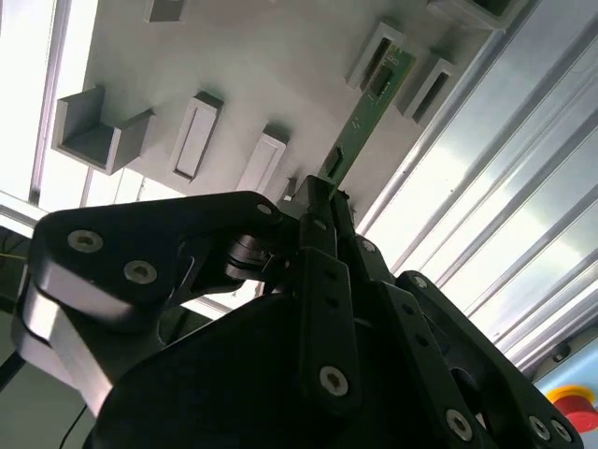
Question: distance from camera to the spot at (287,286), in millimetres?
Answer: roughly 98 millimetres

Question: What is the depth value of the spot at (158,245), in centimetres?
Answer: roughly 8.3 centimetres

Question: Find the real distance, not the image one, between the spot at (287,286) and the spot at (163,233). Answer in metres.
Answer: roughly 0.034 metres

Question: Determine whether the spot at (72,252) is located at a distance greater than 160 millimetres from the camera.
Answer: no

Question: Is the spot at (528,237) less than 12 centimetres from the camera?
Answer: no

